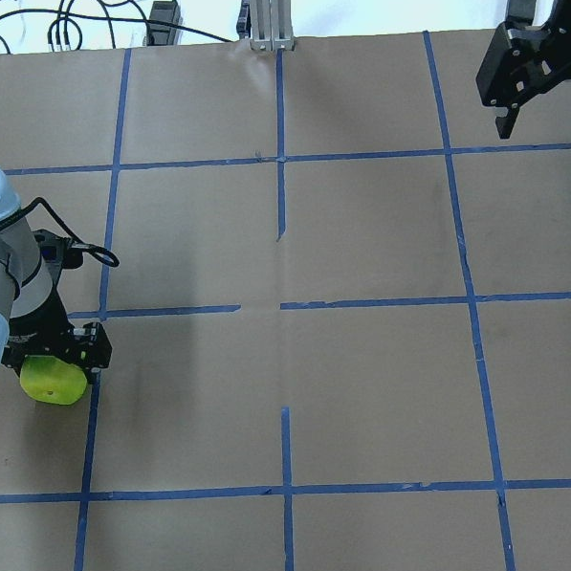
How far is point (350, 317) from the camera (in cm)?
86.9
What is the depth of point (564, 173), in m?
0.944
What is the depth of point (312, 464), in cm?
79.5
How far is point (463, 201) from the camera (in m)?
0.939
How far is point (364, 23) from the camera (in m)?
1.186
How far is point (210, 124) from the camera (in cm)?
101.2
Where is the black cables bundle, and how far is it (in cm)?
(63, 21), 118.6 cm
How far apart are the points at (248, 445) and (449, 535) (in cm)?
25.2
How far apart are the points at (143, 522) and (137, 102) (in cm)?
63.5
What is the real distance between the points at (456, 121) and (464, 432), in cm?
47.1
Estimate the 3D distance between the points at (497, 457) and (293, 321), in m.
0.299
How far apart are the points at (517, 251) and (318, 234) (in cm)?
26.9
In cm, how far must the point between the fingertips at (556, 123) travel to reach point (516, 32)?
11.8
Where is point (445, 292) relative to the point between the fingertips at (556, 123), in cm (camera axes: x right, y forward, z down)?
-1.2, 31.1, 13.1
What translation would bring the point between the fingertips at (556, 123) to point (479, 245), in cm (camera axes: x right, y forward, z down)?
4.2, 33.8, 6.7
